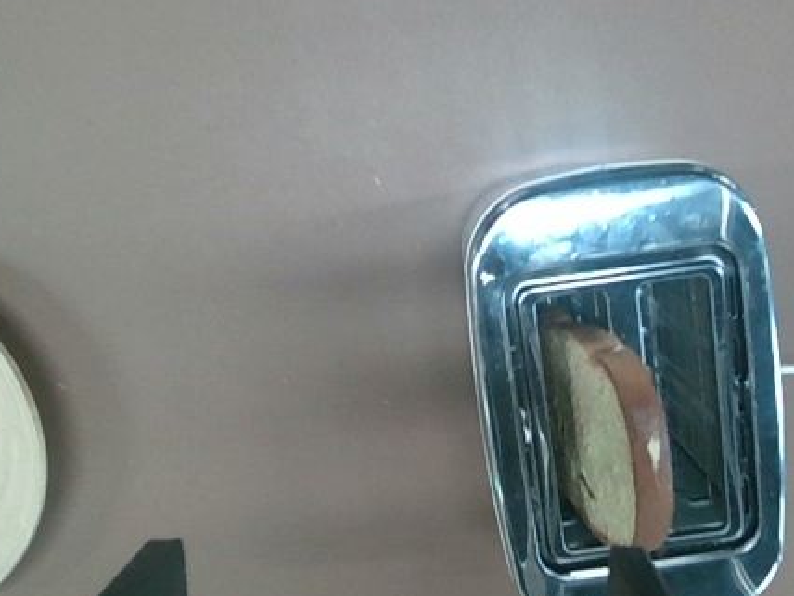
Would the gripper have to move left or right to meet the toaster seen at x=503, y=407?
Easy: right.
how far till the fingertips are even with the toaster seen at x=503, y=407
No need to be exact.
21 centimeters or so.
